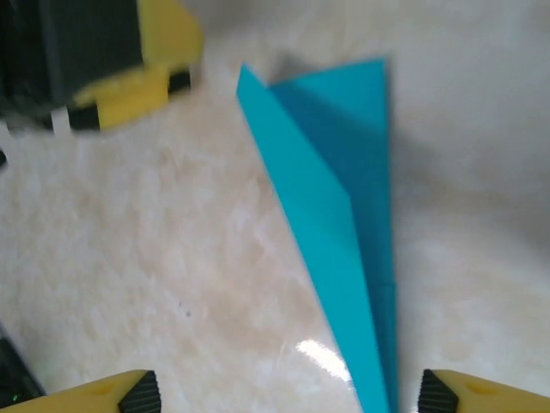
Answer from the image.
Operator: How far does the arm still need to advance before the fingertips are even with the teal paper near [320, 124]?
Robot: Counting only the direction the gripper points, the teal paper near [320, 124] is ahead of the jaw tips by 13.4 cm.
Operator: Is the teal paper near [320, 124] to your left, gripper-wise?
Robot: no
